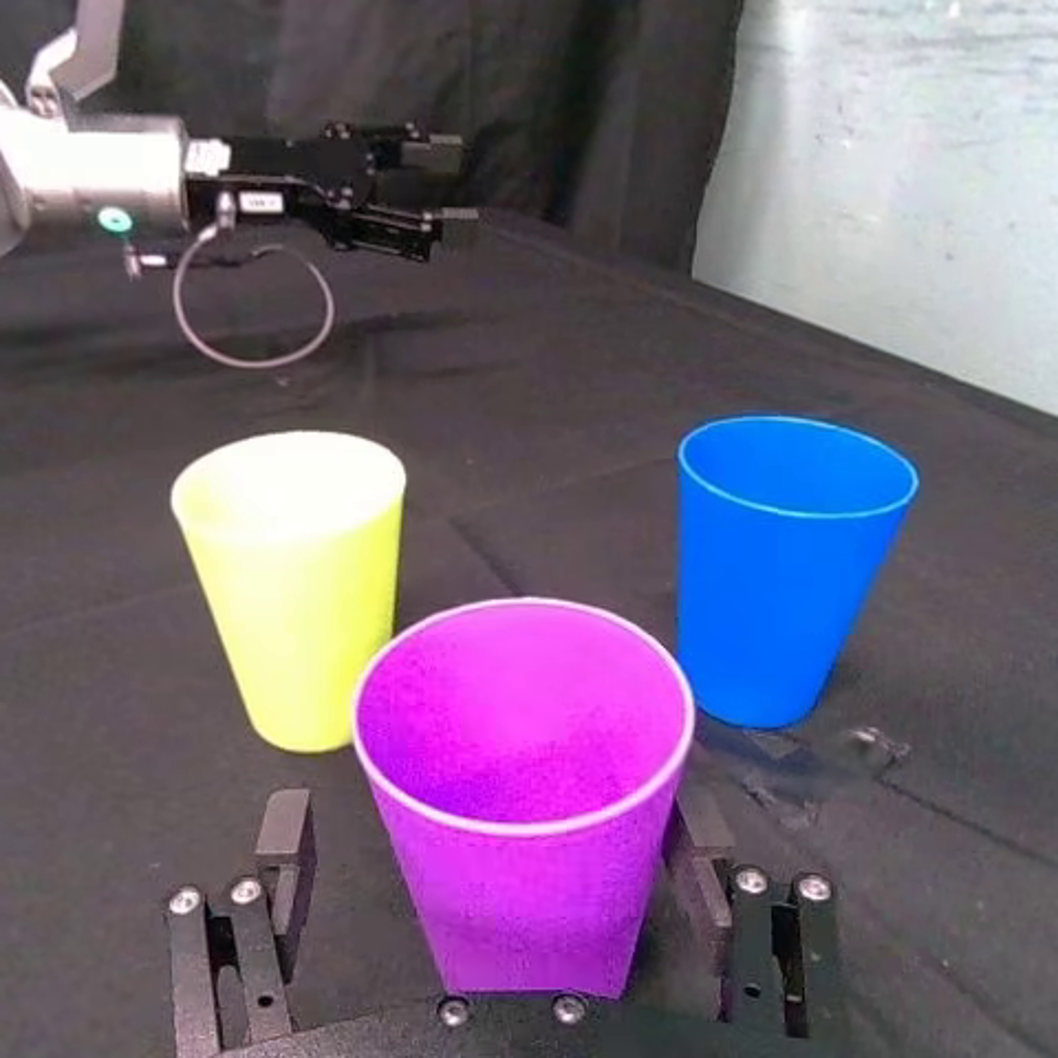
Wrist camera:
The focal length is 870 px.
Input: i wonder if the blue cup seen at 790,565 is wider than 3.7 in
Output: nope
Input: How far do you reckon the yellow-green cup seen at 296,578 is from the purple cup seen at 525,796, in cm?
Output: around 7.7 cm
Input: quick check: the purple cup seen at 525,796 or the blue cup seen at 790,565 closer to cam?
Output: the purple cup
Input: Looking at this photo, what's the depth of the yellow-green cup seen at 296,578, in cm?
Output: around 21.7 cm
